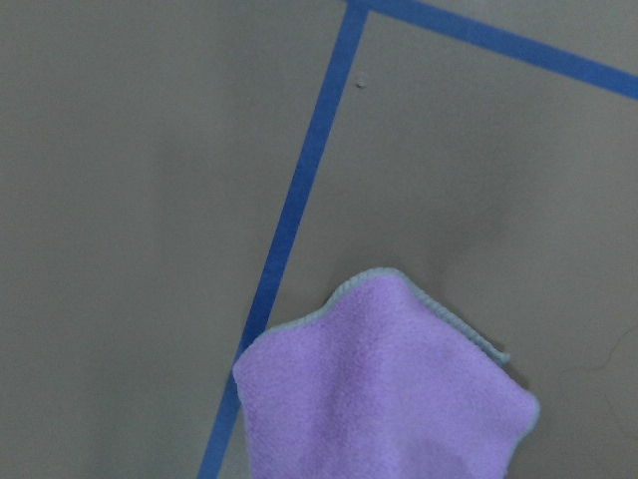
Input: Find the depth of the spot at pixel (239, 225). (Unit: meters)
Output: 0.223m or so.
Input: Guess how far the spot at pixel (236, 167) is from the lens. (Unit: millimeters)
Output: 219mm or so.
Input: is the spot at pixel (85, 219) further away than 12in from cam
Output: no
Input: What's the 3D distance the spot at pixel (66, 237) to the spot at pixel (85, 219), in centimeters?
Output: ~1.3cm
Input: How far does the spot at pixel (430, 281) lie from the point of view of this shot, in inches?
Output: I'd estimate 8.9in.
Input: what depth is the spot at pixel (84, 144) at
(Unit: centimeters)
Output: The depth is 21.8cm.
